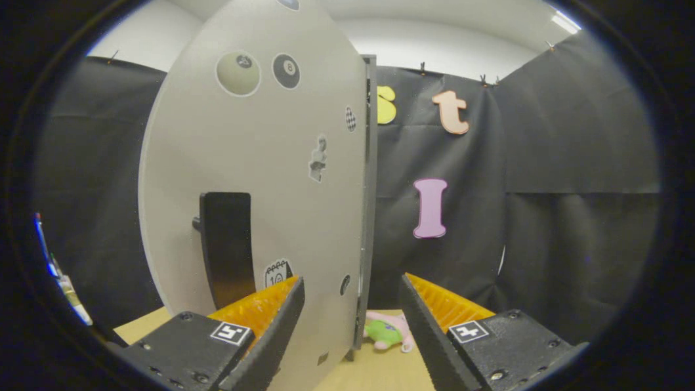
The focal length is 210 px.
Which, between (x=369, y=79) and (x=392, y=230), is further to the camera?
(x=392, y=230)

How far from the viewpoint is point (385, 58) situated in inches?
40.48

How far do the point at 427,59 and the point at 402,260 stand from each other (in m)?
1.30

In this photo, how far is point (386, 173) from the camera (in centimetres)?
93.1

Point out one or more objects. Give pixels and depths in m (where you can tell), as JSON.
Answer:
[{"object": "light wood table", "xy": [371, 383]}, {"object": "plush toy", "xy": [389, 332], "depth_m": 0.543}, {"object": "pale grey shoe cabinet door", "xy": [260, 173]}]

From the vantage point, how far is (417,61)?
38.80 inches

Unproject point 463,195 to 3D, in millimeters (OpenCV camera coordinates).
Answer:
(522, -5, 870)

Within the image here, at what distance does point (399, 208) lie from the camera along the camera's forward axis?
917 mm

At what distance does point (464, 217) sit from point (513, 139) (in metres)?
0.50

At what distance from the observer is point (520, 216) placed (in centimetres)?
72.2

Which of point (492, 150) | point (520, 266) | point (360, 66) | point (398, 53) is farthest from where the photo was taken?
point (398, 53)

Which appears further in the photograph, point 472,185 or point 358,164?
point 472,185

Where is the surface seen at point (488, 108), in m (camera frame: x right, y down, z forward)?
(0.722, -0.517, 0.843)

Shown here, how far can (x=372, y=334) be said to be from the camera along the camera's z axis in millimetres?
563

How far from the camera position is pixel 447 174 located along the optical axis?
884mm

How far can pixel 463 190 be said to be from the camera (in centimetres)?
87.0

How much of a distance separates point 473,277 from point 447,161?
0.65 meters

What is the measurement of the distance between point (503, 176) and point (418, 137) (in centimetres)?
46.5
